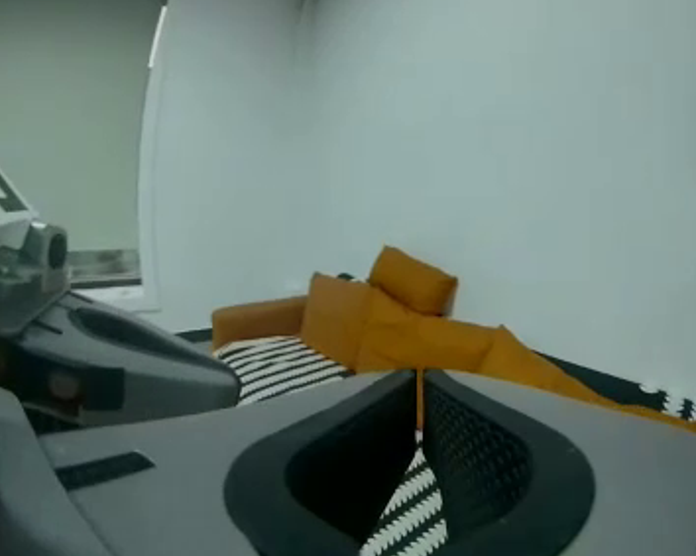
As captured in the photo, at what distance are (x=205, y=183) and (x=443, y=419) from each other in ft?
7.276

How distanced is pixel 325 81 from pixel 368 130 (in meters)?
0.684

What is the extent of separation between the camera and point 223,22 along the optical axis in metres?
1.686

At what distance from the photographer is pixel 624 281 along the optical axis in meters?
0.506

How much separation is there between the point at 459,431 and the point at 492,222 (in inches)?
33.54

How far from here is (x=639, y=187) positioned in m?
0.434

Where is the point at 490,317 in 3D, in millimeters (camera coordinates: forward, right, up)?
(869, 439, -137)

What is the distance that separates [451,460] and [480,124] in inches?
37.55

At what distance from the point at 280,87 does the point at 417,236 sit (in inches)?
68.15

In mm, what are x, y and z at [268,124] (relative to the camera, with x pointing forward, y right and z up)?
(2027, -626, 1081)

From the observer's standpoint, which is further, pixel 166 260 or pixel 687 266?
pixel 166 260

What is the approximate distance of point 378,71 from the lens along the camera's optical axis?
1.203 meters

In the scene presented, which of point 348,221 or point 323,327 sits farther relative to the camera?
point 348,221

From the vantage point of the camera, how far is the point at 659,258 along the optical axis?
42.5cm

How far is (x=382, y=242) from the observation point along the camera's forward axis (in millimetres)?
1303

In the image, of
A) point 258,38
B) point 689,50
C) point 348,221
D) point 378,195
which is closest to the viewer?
point 689,50

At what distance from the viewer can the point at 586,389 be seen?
1.697 feet

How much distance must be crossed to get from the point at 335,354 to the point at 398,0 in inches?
64.70

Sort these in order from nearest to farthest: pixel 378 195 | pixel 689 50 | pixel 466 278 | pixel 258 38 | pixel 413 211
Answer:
pixel 689 50 < pixel 466 278 < pixel 413 211 < pixel 378 195 < pixel 258 38

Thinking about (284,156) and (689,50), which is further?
(284,156)

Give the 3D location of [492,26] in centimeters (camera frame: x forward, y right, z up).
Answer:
(66.3, 42.5, 81.2)

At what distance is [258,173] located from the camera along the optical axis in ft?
6.842

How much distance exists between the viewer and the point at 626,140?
17.07 inches
